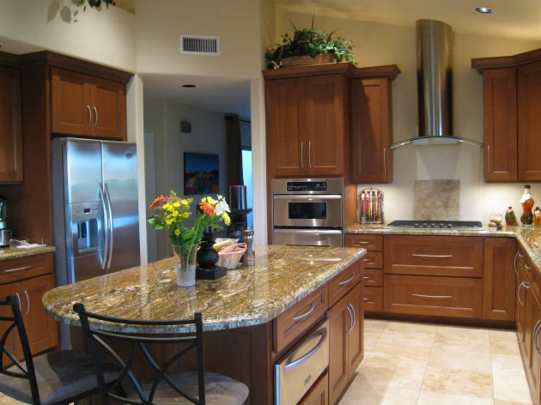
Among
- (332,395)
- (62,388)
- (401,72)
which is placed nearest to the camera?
(62,388)

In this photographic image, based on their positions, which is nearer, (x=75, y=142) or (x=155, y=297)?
(x=155, y=297)

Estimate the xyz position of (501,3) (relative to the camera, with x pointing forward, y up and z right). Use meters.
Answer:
(3.81, 1.53, 1.76)

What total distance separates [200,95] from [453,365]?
388 centimetres

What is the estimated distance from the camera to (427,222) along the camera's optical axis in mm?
4929

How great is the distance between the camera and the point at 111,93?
14.2 feet

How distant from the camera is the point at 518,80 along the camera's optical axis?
4.55m

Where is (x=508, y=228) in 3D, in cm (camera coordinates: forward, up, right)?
(458, -24, 217)

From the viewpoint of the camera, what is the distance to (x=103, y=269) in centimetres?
404

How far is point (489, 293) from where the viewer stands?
4383 millimetres

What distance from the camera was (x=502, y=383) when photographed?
332 centimetres

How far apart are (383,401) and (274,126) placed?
9.19 ft

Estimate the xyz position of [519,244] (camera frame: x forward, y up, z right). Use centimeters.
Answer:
(406, -34, 201)

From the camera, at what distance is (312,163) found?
15.9 feet

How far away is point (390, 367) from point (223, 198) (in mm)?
2078

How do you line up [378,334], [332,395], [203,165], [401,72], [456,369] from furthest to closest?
[203,165] → [401,72] → [378,334] → [456,369] → [332,395]

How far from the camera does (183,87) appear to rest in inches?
204

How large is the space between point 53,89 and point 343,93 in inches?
102

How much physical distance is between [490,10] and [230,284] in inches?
128

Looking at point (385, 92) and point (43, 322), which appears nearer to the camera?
point (43, 322)

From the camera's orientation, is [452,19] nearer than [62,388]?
No

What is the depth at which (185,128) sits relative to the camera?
254 inches

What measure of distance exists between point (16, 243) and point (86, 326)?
2613 millimetres
